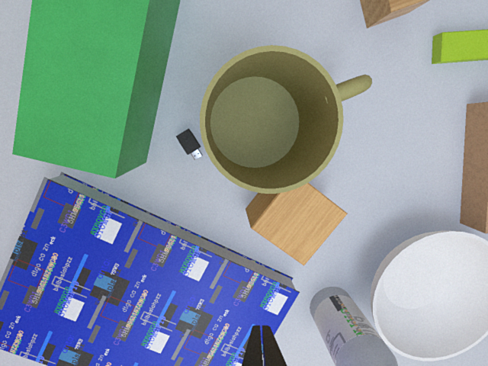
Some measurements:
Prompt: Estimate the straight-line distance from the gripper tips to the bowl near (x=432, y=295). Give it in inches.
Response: About 9.3 inches.

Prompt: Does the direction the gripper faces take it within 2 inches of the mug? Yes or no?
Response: no

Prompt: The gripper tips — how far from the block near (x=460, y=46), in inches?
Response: Close to 10.6 inches.

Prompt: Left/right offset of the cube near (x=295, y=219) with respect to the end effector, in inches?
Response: Something like 1.1 inches right.

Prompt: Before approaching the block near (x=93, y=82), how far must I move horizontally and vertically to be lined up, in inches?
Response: 3.7 inches left and 4.9 inches up, then it's aligned.

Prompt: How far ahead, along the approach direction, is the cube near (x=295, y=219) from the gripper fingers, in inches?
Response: 2.9 inches forward.

